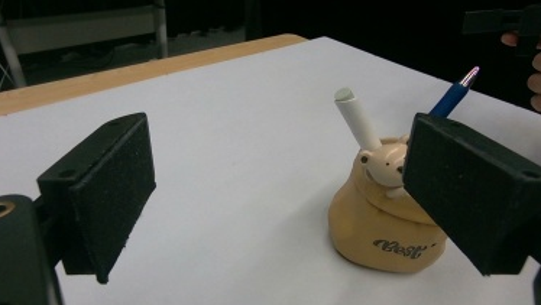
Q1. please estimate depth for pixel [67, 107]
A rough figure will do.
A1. 360 millimetres

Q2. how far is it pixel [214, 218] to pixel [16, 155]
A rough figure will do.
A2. 204 millimetres

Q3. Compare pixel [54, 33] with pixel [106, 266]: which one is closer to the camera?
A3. Pixel [106, 266]

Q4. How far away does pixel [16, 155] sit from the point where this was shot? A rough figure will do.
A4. 286 millimetres

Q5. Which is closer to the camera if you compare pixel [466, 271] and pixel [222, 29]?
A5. Pixel [466, 271]

